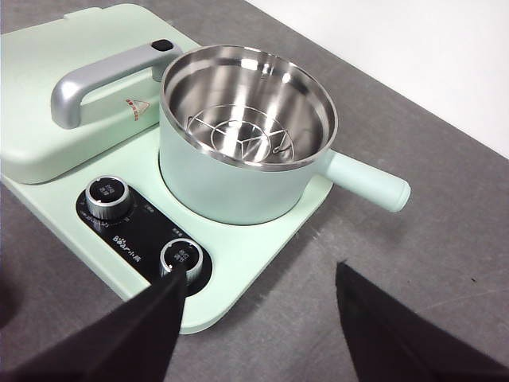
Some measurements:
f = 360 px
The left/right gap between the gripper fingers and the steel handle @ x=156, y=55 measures ten centimetres left.
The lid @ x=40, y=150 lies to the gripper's left.
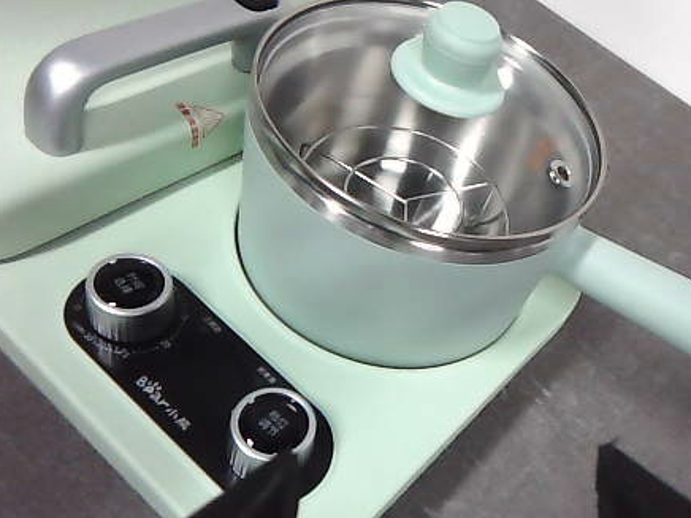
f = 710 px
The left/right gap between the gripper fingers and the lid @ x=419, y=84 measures one centimetre left.
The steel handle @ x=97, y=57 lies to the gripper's left.
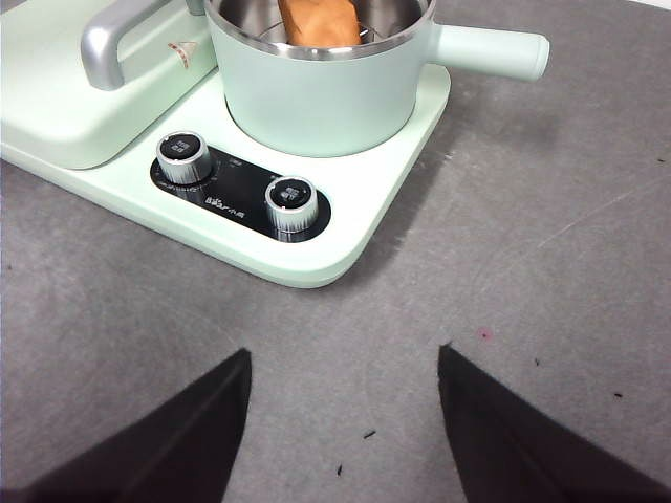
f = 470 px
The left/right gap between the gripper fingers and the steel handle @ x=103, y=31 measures sixteen centimetres left.
